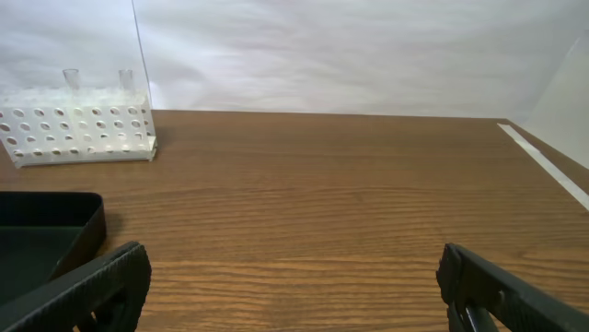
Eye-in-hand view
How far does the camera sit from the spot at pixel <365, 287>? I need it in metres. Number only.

0.293

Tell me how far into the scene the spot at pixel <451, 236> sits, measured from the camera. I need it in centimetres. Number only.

36.0

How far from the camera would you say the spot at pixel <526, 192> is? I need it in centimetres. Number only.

44.7

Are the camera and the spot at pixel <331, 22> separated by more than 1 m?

no

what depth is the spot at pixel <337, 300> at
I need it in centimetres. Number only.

28.0

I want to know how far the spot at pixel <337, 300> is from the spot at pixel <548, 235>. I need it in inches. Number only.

11.6

